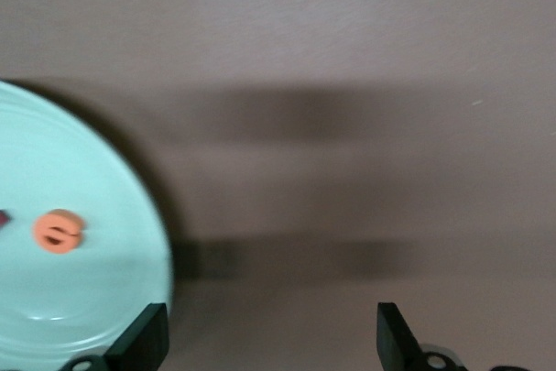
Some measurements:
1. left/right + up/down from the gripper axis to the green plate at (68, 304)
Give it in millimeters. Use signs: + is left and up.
132, -23
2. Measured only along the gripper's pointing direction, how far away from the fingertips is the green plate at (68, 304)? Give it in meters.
0.05
